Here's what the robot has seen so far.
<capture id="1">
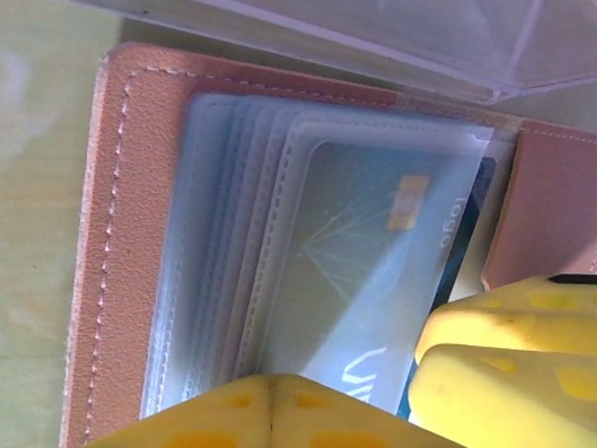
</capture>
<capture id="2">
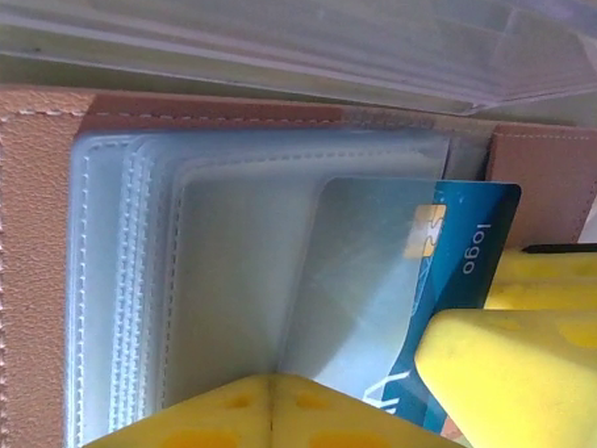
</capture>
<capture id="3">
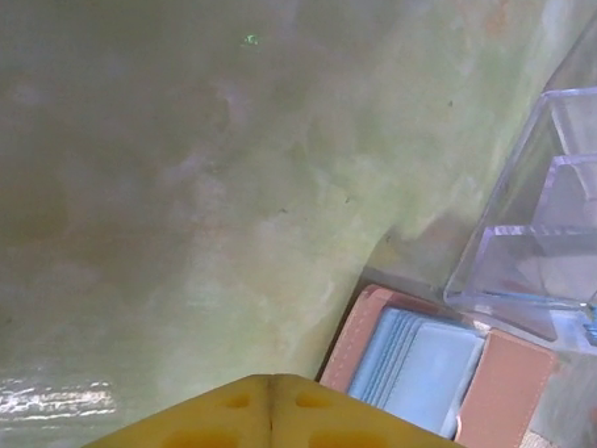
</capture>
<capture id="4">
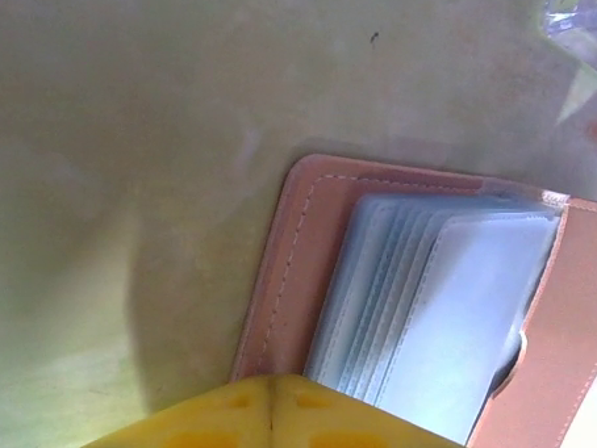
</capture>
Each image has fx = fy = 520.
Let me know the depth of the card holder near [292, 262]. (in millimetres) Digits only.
87
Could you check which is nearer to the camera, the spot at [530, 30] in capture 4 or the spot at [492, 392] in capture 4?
spot at [530, 30] in capture 4
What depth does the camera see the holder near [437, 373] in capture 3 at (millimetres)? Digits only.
189
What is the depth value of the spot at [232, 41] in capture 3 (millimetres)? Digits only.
101
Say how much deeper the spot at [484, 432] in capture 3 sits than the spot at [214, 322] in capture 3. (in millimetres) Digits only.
118
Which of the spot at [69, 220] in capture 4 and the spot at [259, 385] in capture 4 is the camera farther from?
spot at [259, 385] in capture 4
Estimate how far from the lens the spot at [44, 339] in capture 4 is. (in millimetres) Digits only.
62
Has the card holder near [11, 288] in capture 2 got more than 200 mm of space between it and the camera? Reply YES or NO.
NO
